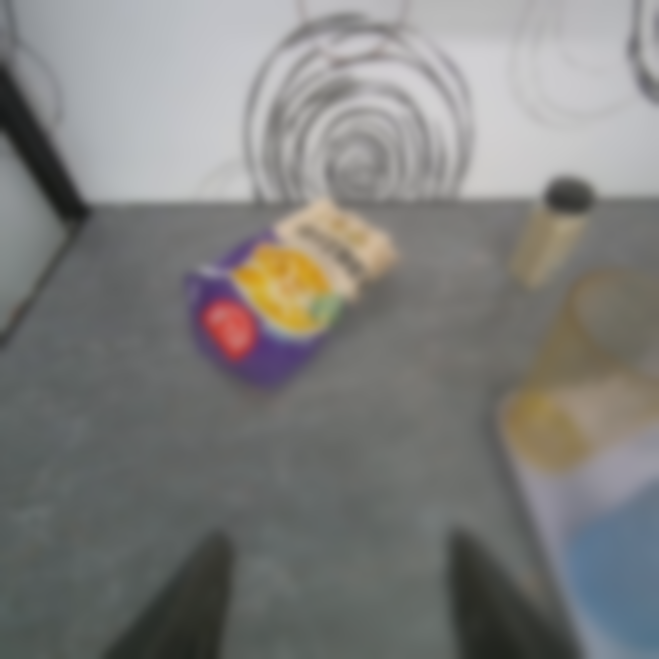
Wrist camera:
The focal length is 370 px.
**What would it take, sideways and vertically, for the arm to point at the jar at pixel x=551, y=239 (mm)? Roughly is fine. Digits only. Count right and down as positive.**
216, -1

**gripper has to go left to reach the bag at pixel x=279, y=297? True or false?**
True.

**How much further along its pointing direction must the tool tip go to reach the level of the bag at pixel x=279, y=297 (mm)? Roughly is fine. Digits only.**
310

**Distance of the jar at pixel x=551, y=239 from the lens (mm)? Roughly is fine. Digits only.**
373

